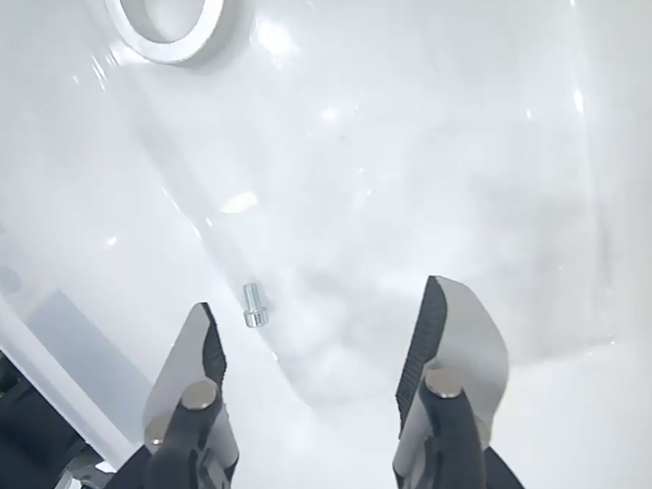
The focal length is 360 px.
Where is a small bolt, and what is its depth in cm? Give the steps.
Position in the image: (256, 305)
Endpoints: (254, 283), (256, 327)
Span in the image = sqrt((256 - 254)**2 + (327 - 283)**2) = 44 px
Real span ~ 2.7 cm
Depth = focal length * real span / span in the image = 360 * 2.7 / 44 = 22.1 cm
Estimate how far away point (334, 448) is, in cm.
25.6
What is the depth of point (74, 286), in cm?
22.7
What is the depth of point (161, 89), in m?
0.159
